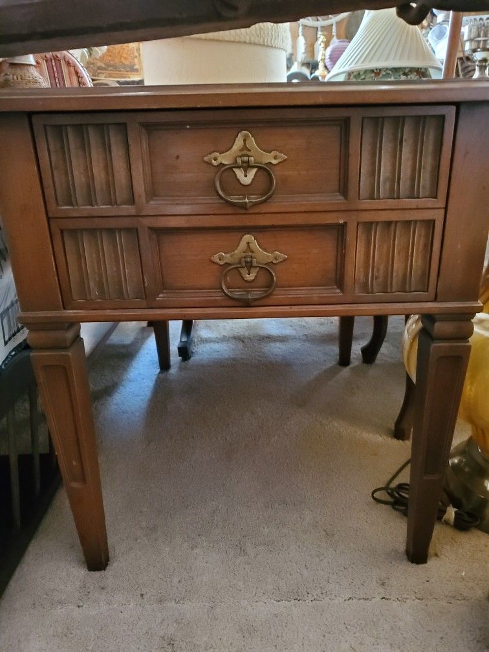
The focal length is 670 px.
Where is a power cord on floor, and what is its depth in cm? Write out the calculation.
Position in the image: (403, 499)
Endpoints: (377, 487), (477, 524)
Span in the image = sqrt((477 - 377)^2 + (524 - 487)^2) = 107 px
Actual span: about 15.9 cm
Depth = focal length * actual span / span in the image = 670 * 15.9 / 107 = 99.6 cm
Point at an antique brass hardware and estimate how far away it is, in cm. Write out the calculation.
Position in the image: (244, 168)
Endpoints: (239, 206), (249, 132)
Span in the image = sqrt((249 - 239)^2 + (206 - 132)^2) = 75 px
Actual span: about 8.2 cm
Depth = focal length * actual span / span in the image = 670 * 8.2 / 75 = 73.3 cm
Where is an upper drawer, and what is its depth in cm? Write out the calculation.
Position in the image: (244, 162)
Endpoints: (43, 165), (450, 152)
Span in the image = sqrt((450 - 43)^2 + (165 - 152)^2) = 407 px
Actual span: about 44.9 cm
Depth = focal length * actual span / span in the image = 670 * 44.9 / 407 = 73.9 cm
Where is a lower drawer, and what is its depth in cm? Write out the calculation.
Position in the image: (249, 258)
Endpoints: (57, 264), (438, 255)
Span in the image = sqrt((438 - 57)^2 + (264 - 255)^2) = 381 px
Actual span: about 44.0 cm
Depth = focal length * actual span / span in the image = 670 * 44.0 / 381 = 77.4 cm
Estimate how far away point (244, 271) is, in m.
0.776
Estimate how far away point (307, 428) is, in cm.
121.6
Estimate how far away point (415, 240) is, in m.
0.760
